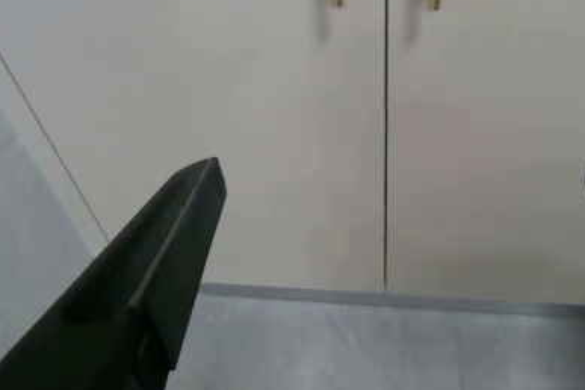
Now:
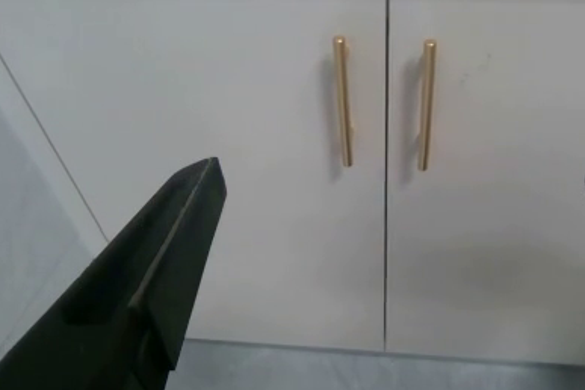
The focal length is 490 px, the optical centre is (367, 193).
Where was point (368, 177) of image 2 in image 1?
[363, 36]
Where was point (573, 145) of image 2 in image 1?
out of view
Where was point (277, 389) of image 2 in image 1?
[261, 342]
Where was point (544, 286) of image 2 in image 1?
[576, 197]
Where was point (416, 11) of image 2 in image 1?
out of view
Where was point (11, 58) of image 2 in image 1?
out of view
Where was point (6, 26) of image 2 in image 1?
out of view
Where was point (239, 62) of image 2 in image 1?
out of view
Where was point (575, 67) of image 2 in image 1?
out of view
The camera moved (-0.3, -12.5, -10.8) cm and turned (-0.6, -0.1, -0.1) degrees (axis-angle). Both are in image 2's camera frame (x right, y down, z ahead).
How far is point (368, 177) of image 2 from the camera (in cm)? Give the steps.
In image 1: (363, 36)
Lens distortion: small
With the camera's turn undone = (363, 36) rotated by (0.6, 0.1, 0.1) degrees = (364, 30)
Disparity in y = 30 − 177 = -147 px
Pixels from centre = 30 − 193 = -163 px
Depth = (focal length × move down − pixels from centre × move ahead) ÷ disparity = (490 × (-12.5) − (-163) × (-10.8)) ÷ (-147) = (-6125 − 1760.4) ÷ (-147) = -7885.4 ÷ (-147) = 53.6 cm
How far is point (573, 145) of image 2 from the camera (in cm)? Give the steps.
In image 1: out of view, so can't triangulate
Depth ≈ 48.7 cm
